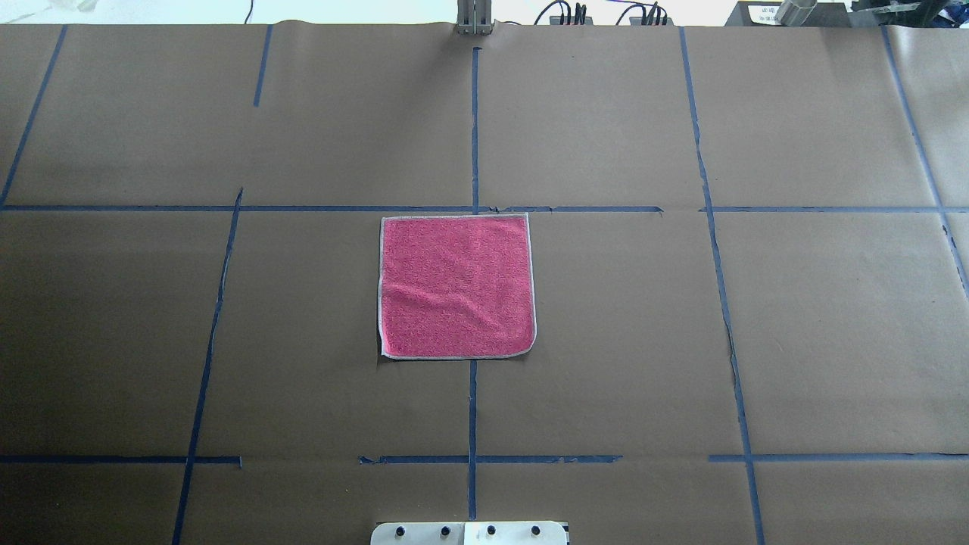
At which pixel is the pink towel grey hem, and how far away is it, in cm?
(451, 287), 84.6 cm
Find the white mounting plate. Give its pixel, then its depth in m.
(516, 533), 0.710 m
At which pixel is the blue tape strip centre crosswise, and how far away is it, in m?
(216, 209), 0.895 m
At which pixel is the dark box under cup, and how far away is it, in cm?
(781, 13), 109.0 cm
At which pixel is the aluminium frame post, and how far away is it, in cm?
(474, 17), 99.0 cm
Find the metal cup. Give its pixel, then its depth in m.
(790, 13), 1.076 m
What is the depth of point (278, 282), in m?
0.851
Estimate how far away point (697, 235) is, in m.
0.887
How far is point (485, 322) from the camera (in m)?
0.825
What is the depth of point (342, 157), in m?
0.931
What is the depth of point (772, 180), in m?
0.924
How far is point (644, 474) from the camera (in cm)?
75.4
